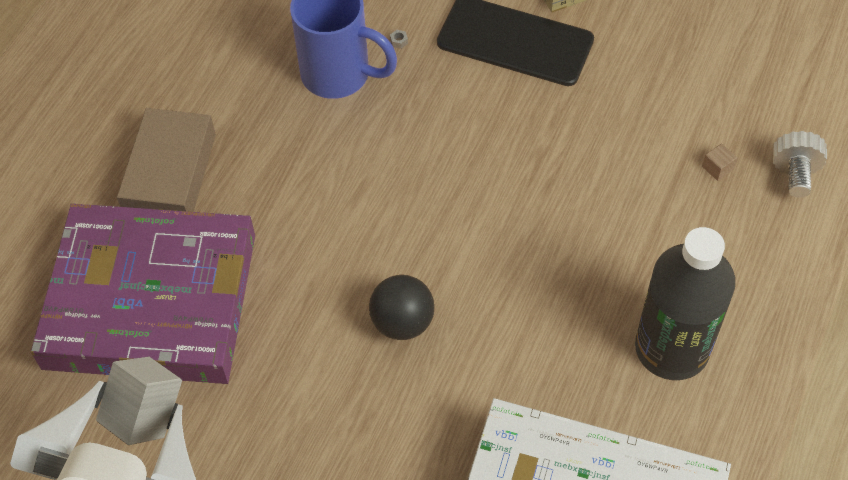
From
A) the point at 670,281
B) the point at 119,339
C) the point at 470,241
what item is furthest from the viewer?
the point at 470,241

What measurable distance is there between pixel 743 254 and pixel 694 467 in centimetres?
24.4

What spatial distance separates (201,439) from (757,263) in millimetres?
516

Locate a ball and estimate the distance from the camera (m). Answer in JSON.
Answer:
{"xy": [401, 307], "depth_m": 1.131}

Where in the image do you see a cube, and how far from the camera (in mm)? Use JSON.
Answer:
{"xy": [719, 162], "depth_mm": 1241}

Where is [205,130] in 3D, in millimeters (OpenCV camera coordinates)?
(-205, -103, 1255)

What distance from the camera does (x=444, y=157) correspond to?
4.182 ft

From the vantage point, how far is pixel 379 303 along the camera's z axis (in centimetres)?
113.8

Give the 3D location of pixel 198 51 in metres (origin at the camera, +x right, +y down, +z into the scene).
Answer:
(-0.227, -0.189, 1.347)

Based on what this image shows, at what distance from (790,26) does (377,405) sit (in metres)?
0.581

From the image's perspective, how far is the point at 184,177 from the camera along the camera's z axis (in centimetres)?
122.8

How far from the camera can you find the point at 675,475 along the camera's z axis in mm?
1048

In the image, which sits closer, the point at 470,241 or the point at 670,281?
the point at 670,281

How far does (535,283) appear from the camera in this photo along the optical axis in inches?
47.31

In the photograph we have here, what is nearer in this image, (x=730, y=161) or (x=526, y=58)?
(x=730, y=161)

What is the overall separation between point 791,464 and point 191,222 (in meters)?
1.218

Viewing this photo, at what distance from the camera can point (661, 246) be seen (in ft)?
4.001

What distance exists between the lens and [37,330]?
3.755ft

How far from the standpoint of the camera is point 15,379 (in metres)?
1.161
